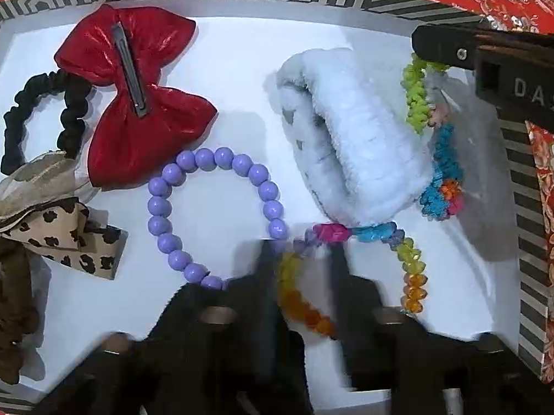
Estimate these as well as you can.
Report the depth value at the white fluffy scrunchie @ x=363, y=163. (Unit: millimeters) Close to 131 millimeters.
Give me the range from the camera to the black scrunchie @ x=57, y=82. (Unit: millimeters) I'd say 148 millimeters.
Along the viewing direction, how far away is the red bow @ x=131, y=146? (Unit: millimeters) Depth: 144 millimeters.
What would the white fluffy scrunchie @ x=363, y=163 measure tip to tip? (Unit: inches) Probably 3.2 inches.
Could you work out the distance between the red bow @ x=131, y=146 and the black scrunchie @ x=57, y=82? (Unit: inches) Estimated: 2.7 inches.
